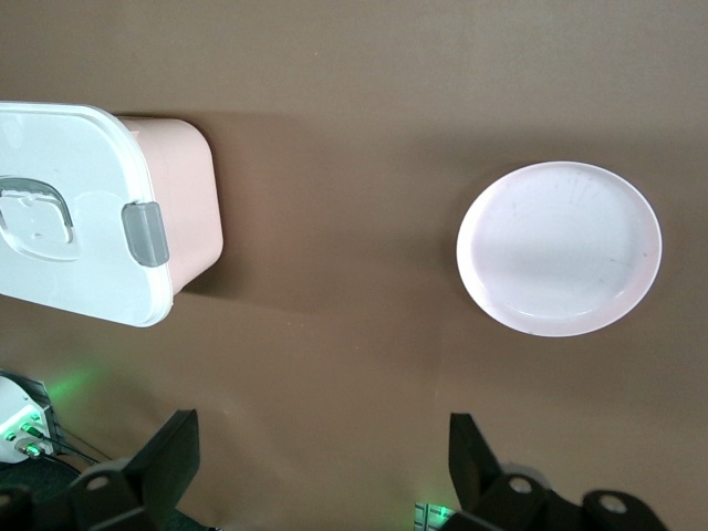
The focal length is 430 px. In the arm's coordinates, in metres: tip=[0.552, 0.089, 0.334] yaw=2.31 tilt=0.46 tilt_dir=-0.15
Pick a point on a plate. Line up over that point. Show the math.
Plate: at (559, 242)
Spot straight below the gripper: (457, 206)
Offset right in the picture ~ 0.104 m
Offset up in the picture ~ -0.027 m
Picture right, in the arm's axes = (cos(yaw), sin(yaw)) = (cos(2.31), sin(2.31)) = (-0.674, 0.739)
Picture up, in the arm's axes = (-sin(yaw), cos(yaw)) = (-0.739, -0.674)
Move = offset right * picture right + offset up * picture up = 0.104 * (-0.674, 0.739) + (-0.027) * (-0.739, -0.674) = (-0.050, 0.095) m
New position = tip + move = (0.552, 0.089) + (-0.050, 0.095) = (0.502, 0.184) m
Distance to move = sqrt((-0.050)**2 + 0.095**2) = 0.107 m
Lined up before the move (within 0.02 m)? 0.107 >= 0.02, so no
